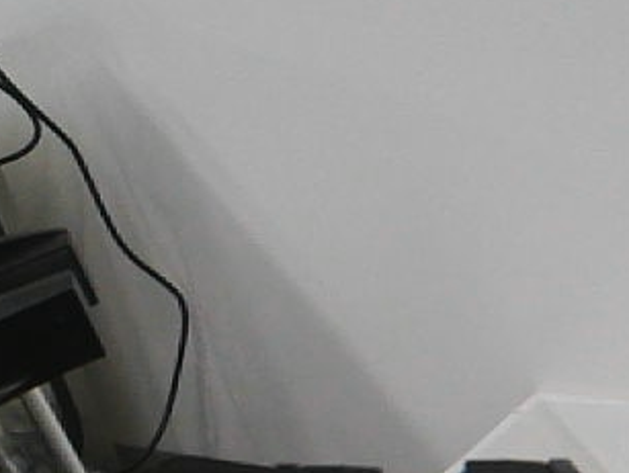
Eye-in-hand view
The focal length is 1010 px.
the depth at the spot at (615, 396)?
30.8 in
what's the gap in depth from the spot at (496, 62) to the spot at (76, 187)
18.3 in
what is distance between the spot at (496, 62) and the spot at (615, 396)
11.0 in
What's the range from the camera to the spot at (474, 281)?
33.2 in
